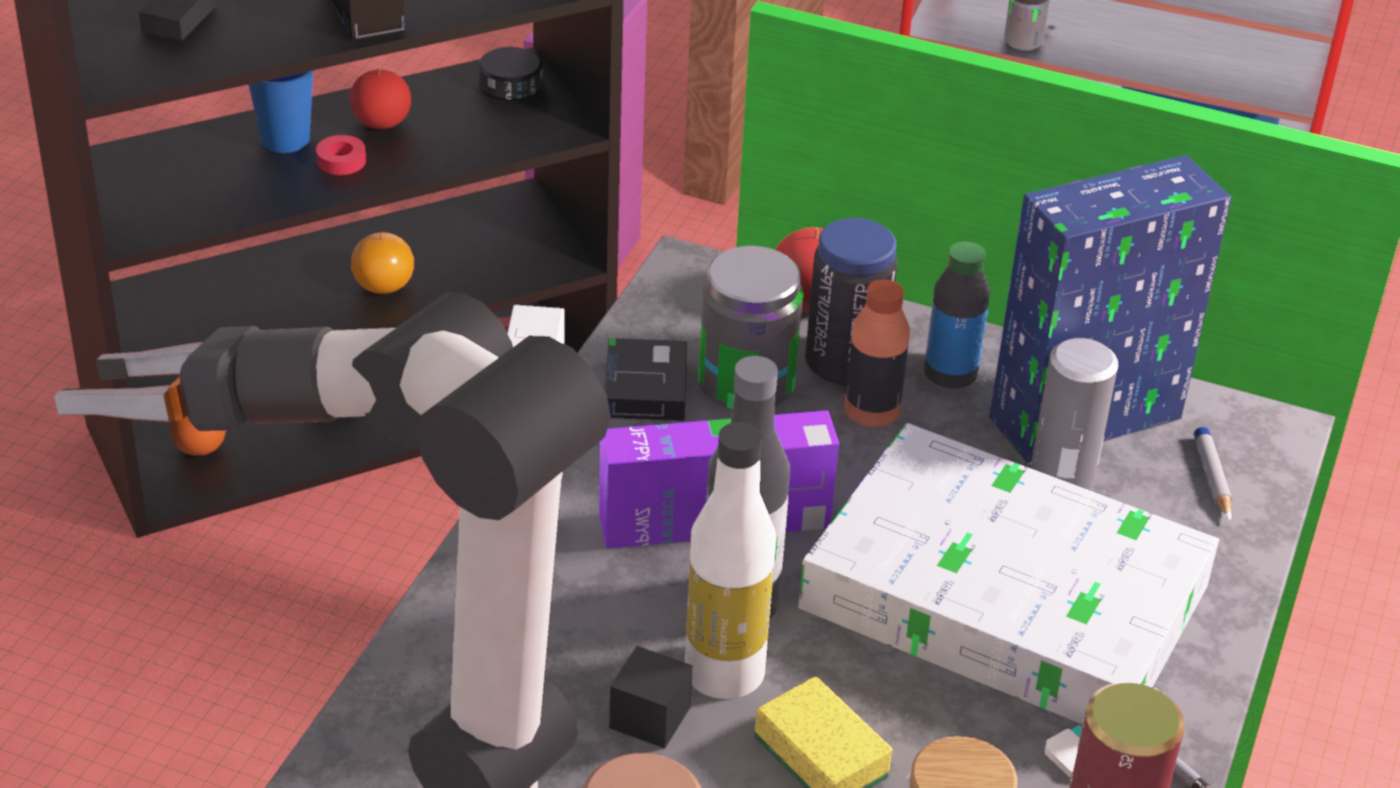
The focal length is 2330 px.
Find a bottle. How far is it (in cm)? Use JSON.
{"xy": [878, 357], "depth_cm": 192.1}
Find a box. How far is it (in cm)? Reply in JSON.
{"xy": [1006, 573], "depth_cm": 176.2}
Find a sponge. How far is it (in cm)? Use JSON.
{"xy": [821, 739], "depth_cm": 165.5}
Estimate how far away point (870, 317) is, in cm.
191.1
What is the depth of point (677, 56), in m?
4.04
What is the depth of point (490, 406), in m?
1.26
